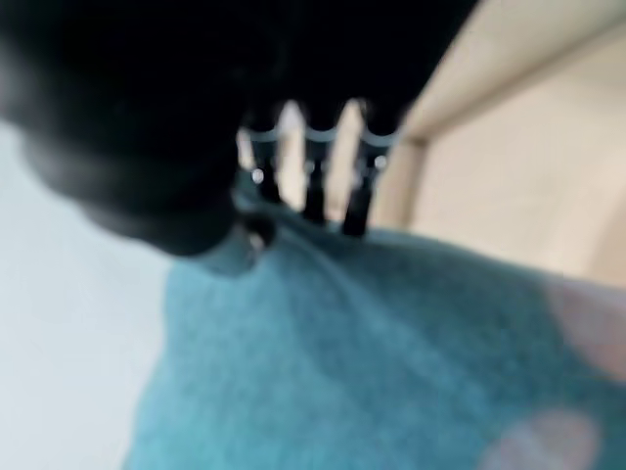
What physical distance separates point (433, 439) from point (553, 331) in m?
0.053

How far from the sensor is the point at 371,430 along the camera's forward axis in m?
0.092

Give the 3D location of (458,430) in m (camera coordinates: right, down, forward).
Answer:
(0.047, 0.053, 0.090)

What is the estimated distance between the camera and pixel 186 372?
0.112m

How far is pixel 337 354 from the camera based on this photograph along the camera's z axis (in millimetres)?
102

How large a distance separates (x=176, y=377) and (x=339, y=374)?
59mm

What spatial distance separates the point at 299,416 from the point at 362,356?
0.027 metres

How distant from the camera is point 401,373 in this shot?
0.097 meters

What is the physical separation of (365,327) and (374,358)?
0.010m

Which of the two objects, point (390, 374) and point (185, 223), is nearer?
point (185, 223)

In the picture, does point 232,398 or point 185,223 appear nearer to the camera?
point 185,223

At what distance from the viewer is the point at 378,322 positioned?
0.338ft

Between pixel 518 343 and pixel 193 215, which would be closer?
pixel 193 215

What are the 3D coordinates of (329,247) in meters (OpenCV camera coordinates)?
(0.011, -0.001, 0.114)

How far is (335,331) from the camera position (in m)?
0.105

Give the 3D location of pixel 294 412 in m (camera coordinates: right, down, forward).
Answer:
(-0.001, 0.051, 0.097)

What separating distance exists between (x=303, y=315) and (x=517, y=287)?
0.076 m

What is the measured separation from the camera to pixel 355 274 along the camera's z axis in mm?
109

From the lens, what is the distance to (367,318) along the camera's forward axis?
4.11 inches

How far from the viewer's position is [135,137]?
53 mm

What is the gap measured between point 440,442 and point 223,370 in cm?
7.2
